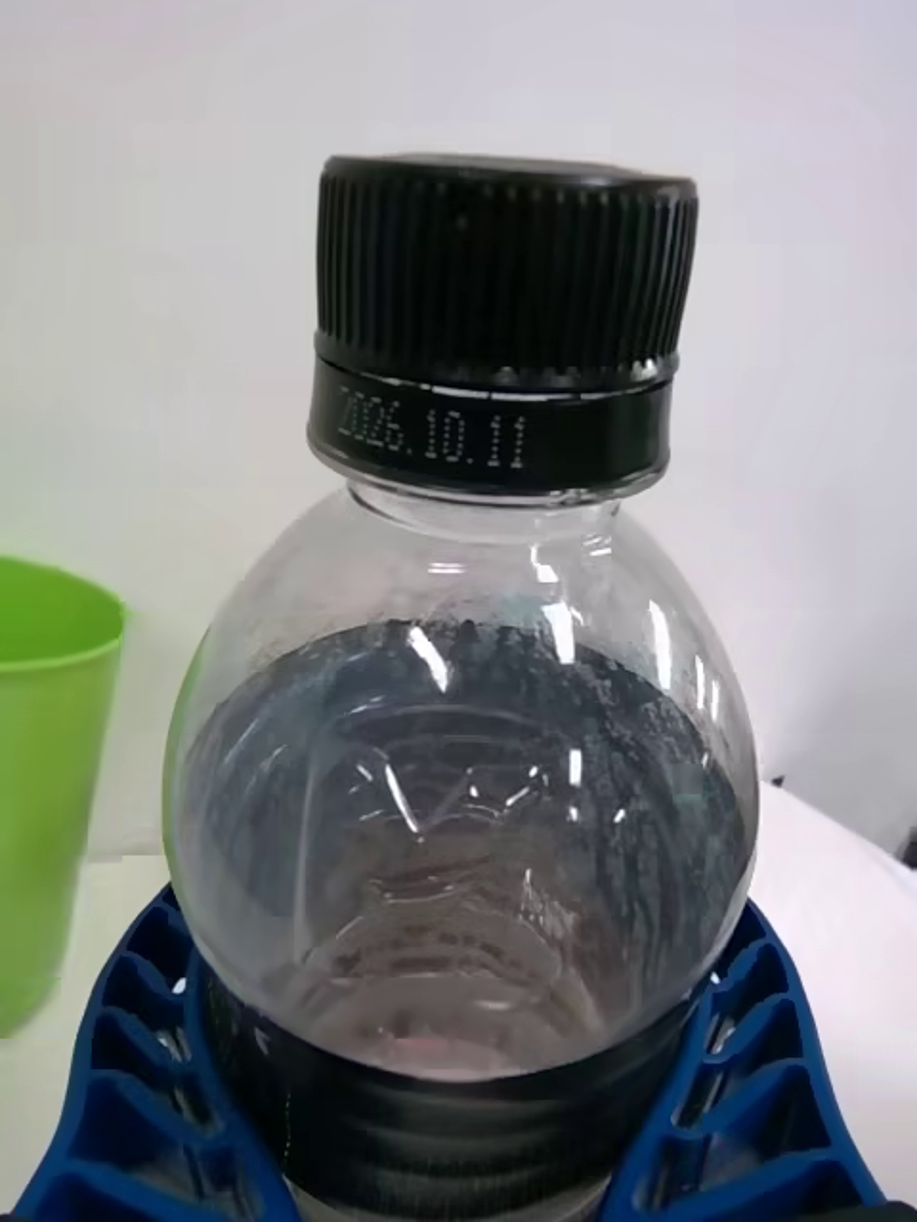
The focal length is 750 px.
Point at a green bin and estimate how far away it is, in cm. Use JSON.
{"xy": [39, 764], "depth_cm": 35.4}
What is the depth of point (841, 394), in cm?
79.4
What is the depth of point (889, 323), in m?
0.787
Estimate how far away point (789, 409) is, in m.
0.761
